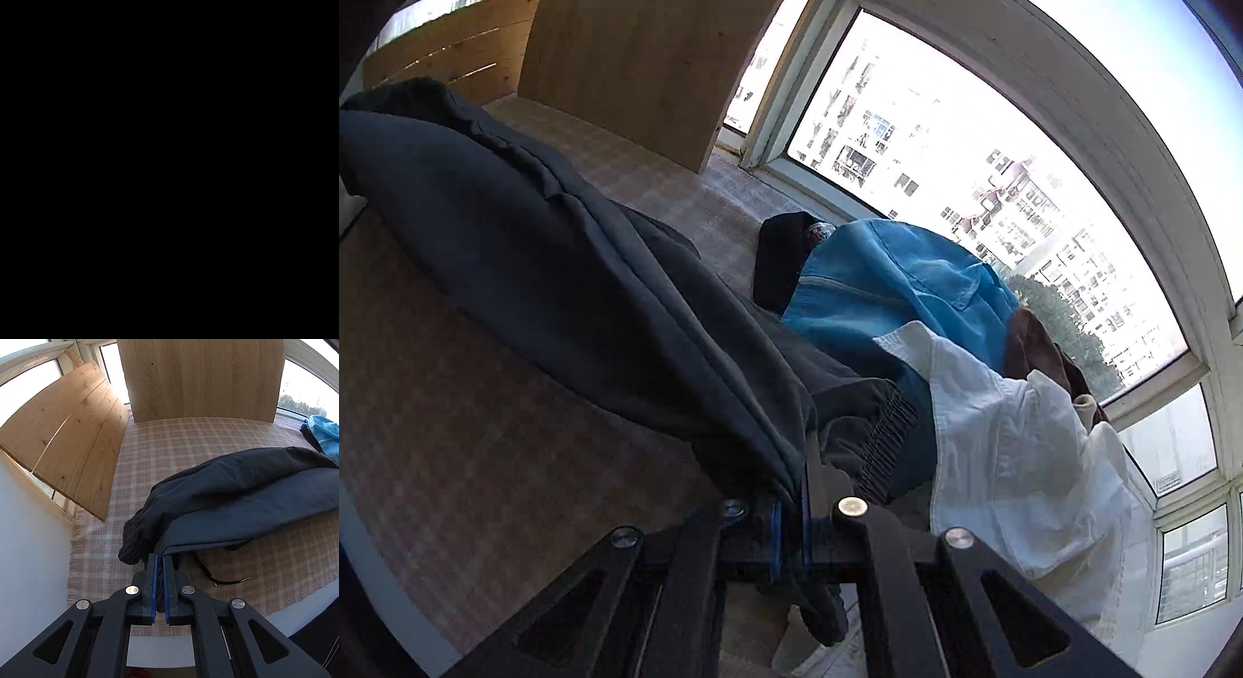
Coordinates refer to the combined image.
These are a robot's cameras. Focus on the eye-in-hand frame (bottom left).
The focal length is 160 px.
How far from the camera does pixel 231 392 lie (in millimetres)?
400

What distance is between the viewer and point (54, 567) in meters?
0.204

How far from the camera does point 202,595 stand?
0.070 metres

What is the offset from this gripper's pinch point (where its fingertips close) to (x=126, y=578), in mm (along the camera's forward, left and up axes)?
(109, 62, -73)

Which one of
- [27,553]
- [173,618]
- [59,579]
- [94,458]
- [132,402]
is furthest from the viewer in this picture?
[132,402]

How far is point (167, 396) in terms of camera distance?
39.3 cm

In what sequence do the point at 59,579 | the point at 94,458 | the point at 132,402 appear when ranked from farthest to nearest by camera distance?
1. the point at 132,402
2. the point at 94,458
3. the point at 59,579

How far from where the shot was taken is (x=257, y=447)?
0.378 m

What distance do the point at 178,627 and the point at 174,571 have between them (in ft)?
0.584

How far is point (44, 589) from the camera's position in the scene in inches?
6.48

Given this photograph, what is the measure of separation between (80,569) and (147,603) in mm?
239

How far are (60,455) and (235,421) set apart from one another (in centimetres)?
49.9

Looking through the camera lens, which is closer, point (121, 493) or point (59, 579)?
point (59, 579)

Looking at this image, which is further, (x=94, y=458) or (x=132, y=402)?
(x=132, y=402)

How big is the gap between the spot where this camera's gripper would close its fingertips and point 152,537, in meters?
0.025

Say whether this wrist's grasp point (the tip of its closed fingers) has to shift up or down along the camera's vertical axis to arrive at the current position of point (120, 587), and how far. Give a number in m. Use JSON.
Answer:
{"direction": "down", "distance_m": 0.088}

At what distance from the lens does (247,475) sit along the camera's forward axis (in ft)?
0.478

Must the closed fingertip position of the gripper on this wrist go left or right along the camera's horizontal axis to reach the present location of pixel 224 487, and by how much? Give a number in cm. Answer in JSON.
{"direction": "right", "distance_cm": 5.8}

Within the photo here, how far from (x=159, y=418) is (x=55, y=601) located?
537 millimetres

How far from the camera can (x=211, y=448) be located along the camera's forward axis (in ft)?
1.239

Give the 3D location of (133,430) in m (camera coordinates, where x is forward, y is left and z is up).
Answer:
(0.427, 0.103, 0.230)

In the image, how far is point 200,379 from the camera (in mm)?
359

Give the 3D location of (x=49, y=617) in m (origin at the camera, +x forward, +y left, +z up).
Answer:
(0.148, 0.181, -0.165)

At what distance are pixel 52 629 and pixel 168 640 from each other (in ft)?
0.726

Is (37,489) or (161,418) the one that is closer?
(37,489)

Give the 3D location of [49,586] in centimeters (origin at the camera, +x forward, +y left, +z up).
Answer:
(17.7, 18.8, -12.1)

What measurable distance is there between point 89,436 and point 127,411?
299 millimetres
